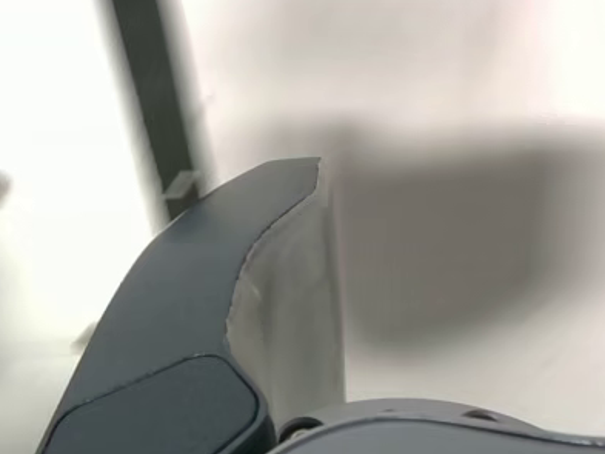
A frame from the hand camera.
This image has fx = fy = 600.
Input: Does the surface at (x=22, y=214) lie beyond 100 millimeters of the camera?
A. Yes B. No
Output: A
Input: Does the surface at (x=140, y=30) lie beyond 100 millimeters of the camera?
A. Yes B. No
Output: A
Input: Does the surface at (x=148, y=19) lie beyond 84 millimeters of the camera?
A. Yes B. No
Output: A
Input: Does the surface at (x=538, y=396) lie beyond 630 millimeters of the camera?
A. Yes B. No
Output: B
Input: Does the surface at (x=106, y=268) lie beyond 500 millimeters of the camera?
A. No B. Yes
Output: A
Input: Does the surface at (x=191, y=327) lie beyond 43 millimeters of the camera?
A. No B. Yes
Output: B
